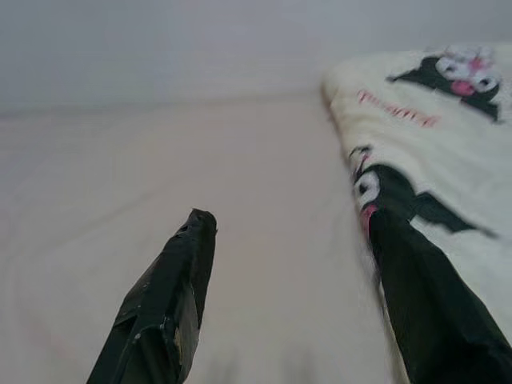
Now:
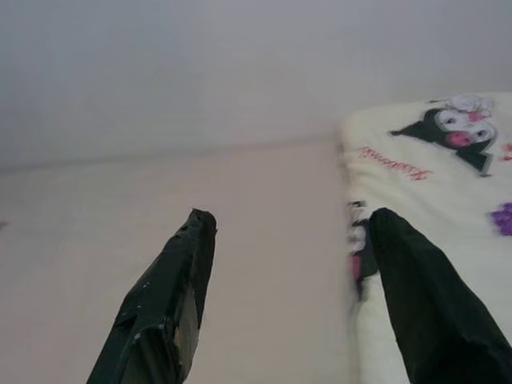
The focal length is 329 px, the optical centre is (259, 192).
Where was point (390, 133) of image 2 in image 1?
[387, 78]
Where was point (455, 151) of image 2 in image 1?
[461, 99]
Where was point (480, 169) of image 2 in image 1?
[494, 116]
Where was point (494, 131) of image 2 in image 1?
[498, 80]
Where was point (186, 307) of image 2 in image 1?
on the gripper
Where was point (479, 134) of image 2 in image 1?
[484, 83]
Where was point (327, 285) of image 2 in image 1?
[331, 245]
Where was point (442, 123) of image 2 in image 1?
[443, 71]
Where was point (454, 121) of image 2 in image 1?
[456, 69]
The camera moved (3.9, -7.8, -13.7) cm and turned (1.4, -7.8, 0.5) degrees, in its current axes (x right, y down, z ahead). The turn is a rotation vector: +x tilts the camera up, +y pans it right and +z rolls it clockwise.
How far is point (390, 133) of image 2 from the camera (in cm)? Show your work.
Match in image 1: (387, 78)
Lens distortion: small
Corrected for the turn = (387, 78) rotated by (-1.4, 7.8, -0.5) degrees = (439, 78)
Parallax in y = 78 - 133 = -55 px
Pixels from centre = 78 - 192 = -114 px
Depth = (focal length * move down - pixels from centre * move ahead) / parallax = (329 * (-7.8) - (-114) * (-13.7)) / (-55) = (-2566.2 - 1561.8) / (-55) = -4128 / (-55) = 75.1 cm
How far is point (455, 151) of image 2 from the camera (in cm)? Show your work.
Match in image 1: (461, 99)
Lens distortion: small
Corrected for the turn = (461, 99) rotated by (-1.4, 7.8, -0.5) degrees = (526, 97)
Parallax in x = 526 - 455 = 71 px
Pixels from centre = 526 - 259 = 267 px
Depth = (focal length * move right - pixels from centre * move ahead) / parallax = (329 * 3.9 - 267 * (-13.7)) / 71 = (1283.1 - (-3657.9)) / 71 = 4941 / 71 = 69.6 cm
